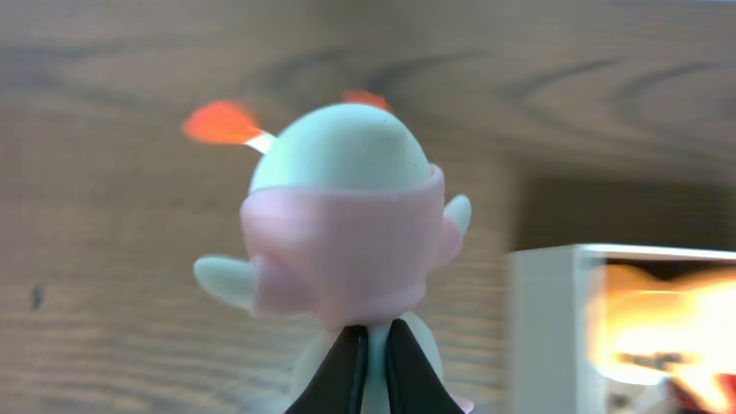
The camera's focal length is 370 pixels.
Which of these two is further from the camera: pixel [198, 240], pixel [710, 22]?

Pixel [710, 22]

Which of these two is further from the camera: pixel [317, 71], pixel [672, 257]?

Pixel [317, 71]

What distance is there between pixel [677, 120] and pixel [621, 184], in cm? A rough figure will do. Write numbers in words.

Eight centimetres

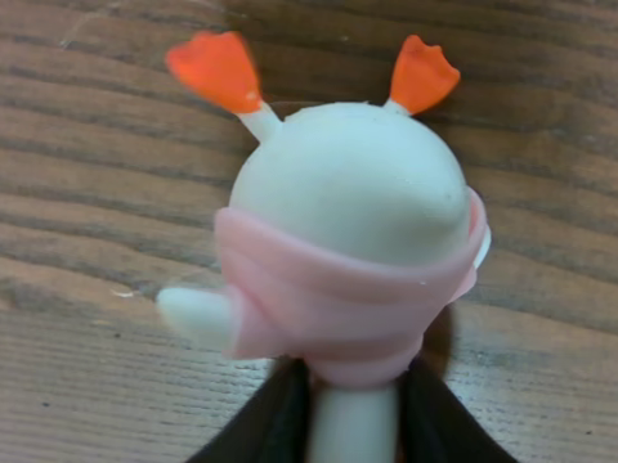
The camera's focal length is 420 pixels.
Which of these two is further from the camera: pixel [486, 104], pixel [173, 345]?

Pixel [173, 345]

What distance is there between pixel [170, 21] and pixel [537, 147], in cm? A rough figure will do. Write numbers in words.

Ten centimetres

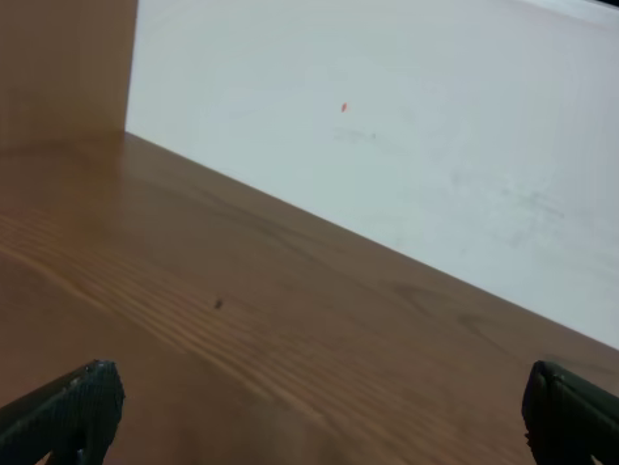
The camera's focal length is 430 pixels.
Which of these two is further from the camera: pixel [474, 432], pixel [428, 38]?

Pixel [428, 38]

What distance is there between pixel [68, 170] and pixel [474, 432], in cm? A rough figure will do. Write numbers in words.

Fifty-six centimetres

